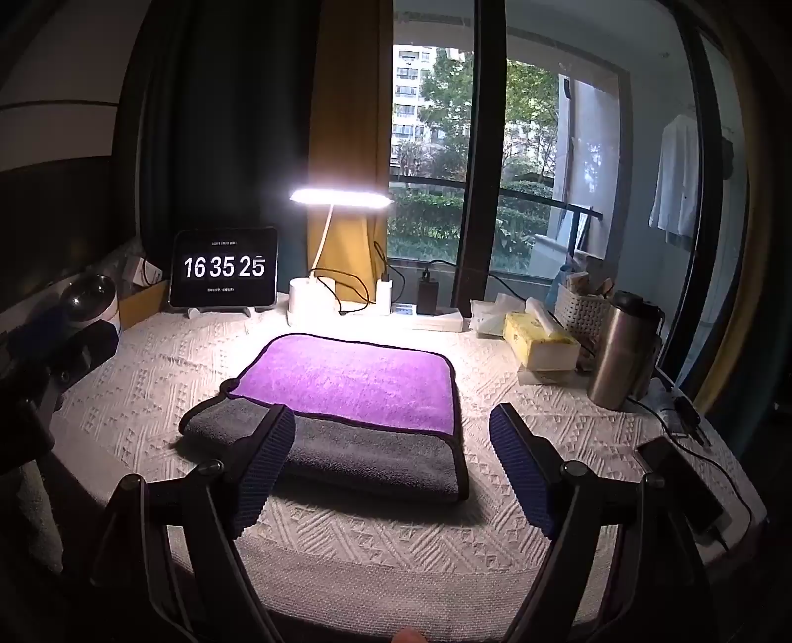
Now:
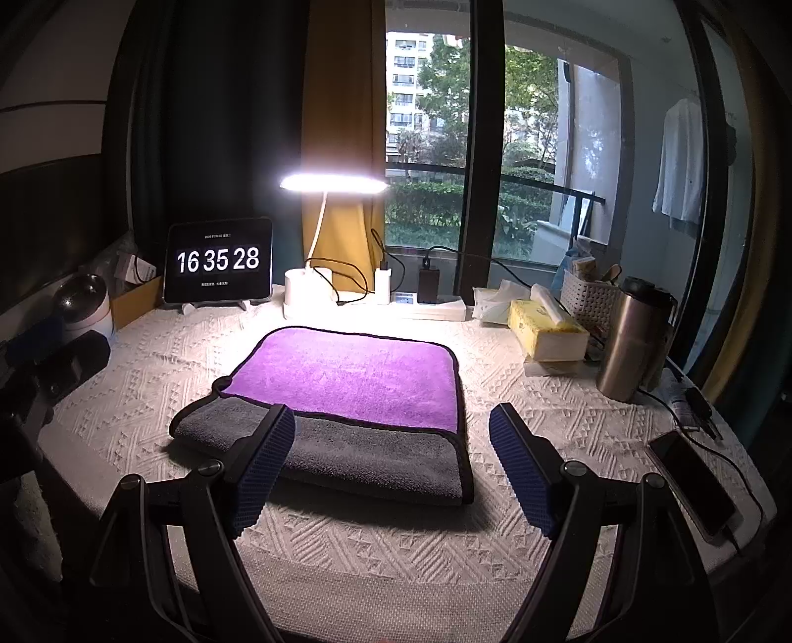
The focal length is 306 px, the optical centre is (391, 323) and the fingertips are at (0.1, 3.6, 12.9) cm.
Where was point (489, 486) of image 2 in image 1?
[483, 484]
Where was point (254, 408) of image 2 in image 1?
[261, 409]
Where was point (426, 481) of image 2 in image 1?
[425, 477]
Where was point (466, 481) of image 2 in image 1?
[461, 479]
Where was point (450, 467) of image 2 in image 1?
[447, 465]
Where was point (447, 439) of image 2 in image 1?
[444, 441]
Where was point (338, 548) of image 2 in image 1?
[341, 539]
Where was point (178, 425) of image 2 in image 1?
[188, 423]
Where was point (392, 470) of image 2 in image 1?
[393, 467]
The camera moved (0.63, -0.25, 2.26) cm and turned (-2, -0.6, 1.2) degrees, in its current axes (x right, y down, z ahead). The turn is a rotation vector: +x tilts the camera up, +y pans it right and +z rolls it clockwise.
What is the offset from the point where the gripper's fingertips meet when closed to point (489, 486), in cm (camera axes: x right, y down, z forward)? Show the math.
Same point in image 1: (483, 484)
Lens distortion: significant, but it mostly cancels in the depth
With the camera's turn undone = (483, 484) rotated by (2, 0.6, -1.2) degrees = (488, 469)
Shift in y = 469 − 486 = -17 px
Pixels from centre = 469 − 323 = 146 px
Depth = (focal length × move down − pixels from centre × move ahead) ÷ shift = (306 × (-0.25) − 146 × 2.26) ÷ (-17) = (-76.5 − 329.96) ÷ (-17) = -406.46 ÷ (-17) = 23.9 cm
Right of the camera ≈ 8.9 cm
Down from the camera ≈ 14.8 cm
Offset = (right, down, depth) − fingertips = (8.9, 14.8, 23.9) − (0.1, 3.6, 12.9) = (8.8, 11.2, 11.0) cm
Would closing now pinch that exact spot? no
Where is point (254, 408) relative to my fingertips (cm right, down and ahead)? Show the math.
Same point in image 1: (261, 409)
Lens distortion: too large to triangulate
Depth by eye ≈ 30.6 cm
Right of the camera ≈ -15.3 cm
Down from the camera ≈ 9.4 cm
Offset = (right, down, depth) − fingertips = (-15.3, 9.4, 30.6) − (0.1, 3.6, 12.9) = (-15.4, 5.8, 17.7) cm
Would closing now pinch that exact spot? no
